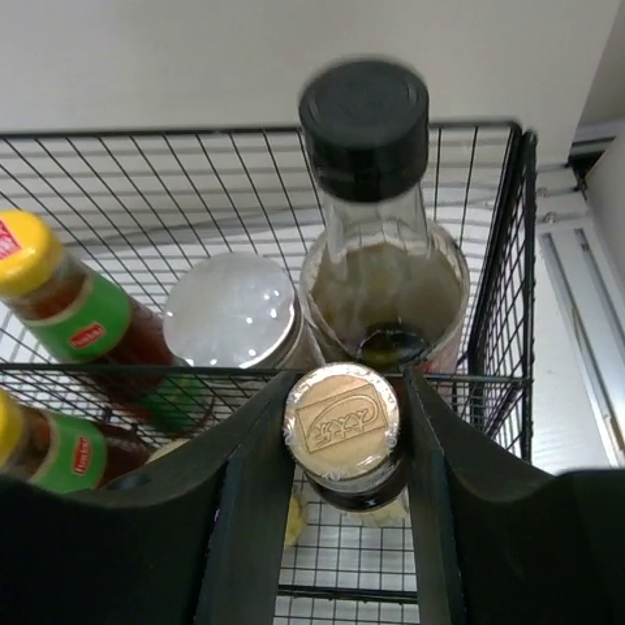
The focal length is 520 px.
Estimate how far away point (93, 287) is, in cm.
21.4
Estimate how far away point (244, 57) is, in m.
0.354
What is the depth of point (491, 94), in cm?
40.8
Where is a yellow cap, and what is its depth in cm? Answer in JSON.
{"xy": [9, 253], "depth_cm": 18.2}
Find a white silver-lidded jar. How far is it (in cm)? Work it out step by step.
Pixel: (343, 422)
Edge pixels: (286, 444), (400, 432)
Size in pixels = √((400 - 286)² + (444 - 432)²) = 115 px
Physical size ≈ 2.7 cm
Depth = focal length · physical size / size in pixels = 520 · 2.7 / 115 = 12.2 cm
